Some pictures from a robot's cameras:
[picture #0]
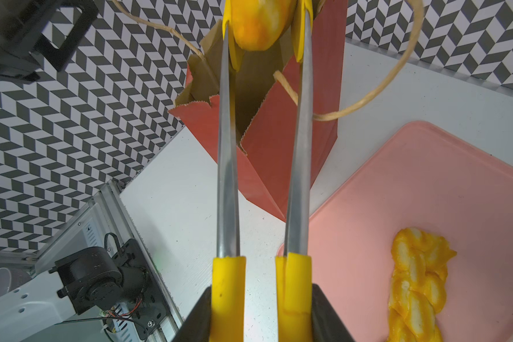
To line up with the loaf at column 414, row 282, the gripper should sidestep right.
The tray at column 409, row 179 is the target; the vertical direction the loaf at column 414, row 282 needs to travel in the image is up.
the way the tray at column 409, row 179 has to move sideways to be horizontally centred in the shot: left.
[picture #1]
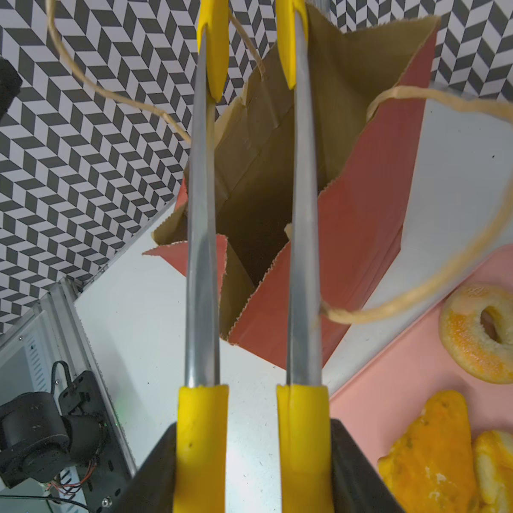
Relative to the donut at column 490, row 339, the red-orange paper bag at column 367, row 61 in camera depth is closer.
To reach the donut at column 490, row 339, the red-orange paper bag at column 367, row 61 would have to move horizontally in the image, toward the right.
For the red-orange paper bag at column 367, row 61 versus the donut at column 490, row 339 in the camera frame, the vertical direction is up.
